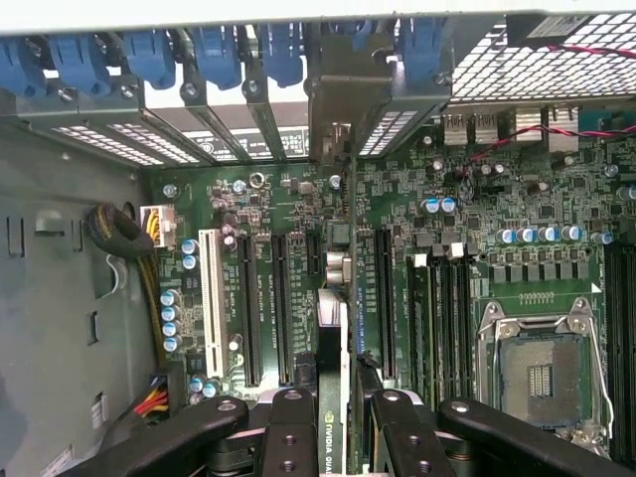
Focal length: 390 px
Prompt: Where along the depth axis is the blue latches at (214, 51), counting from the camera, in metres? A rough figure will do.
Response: 0.11 metres

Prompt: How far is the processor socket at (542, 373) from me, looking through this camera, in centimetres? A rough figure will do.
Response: 24 centimetres

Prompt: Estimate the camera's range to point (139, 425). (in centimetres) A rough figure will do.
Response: 19 centimetres

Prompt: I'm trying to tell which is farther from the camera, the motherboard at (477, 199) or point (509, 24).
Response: The motherboard at (477, 199)

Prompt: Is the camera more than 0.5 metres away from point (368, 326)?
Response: No

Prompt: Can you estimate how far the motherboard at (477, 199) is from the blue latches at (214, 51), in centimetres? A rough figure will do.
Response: 18 centimetres

